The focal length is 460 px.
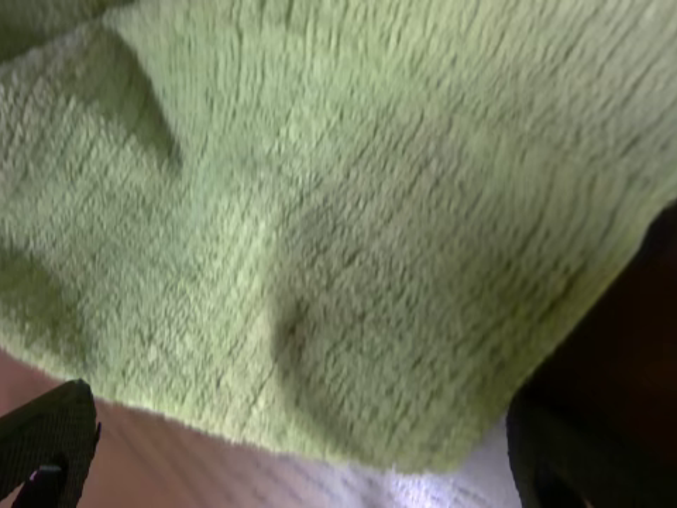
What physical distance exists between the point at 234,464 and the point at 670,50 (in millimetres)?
147

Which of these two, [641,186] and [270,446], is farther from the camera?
[270,446]

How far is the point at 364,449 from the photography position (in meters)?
0.113

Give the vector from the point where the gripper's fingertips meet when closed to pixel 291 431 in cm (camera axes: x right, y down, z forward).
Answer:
(-0.4, 1.3, 2.7)

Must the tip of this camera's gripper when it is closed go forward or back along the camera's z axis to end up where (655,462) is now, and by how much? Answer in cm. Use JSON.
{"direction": "back", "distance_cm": 2.7}

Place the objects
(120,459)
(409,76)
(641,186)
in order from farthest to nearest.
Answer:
(120,459)
(409,76)
(641,186)

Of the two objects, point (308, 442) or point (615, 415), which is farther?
point (308, 442)

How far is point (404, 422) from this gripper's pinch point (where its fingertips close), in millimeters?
28

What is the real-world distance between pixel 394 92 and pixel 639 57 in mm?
48

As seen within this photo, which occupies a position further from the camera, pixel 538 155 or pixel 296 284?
pixel 296 284

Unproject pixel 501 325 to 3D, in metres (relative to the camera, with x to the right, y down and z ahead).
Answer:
(0.034, 0.015, 0.099)

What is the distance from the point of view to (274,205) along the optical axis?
126 millimetres

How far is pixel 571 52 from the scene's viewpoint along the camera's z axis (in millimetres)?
93

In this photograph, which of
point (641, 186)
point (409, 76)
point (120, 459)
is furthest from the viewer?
point (120, 459)

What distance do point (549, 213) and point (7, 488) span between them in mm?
106

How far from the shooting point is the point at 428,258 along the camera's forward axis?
10.7 cm

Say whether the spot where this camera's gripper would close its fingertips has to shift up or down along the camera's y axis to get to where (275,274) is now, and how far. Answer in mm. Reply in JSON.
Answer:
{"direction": "up", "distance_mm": 29}

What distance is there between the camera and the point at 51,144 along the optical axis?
0.477ft

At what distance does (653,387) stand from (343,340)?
62 mm

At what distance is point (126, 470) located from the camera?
0.560ft

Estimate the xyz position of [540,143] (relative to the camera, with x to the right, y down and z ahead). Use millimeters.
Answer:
(41, -22, 96)

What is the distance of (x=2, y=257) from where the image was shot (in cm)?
15.6

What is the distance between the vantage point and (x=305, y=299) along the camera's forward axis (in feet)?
0.390

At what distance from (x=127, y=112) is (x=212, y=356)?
0.084 m

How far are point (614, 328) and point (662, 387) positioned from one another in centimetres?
1.2

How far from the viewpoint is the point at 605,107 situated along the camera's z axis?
0.090m

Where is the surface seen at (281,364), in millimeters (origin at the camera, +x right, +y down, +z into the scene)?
(-15, 30, 121)
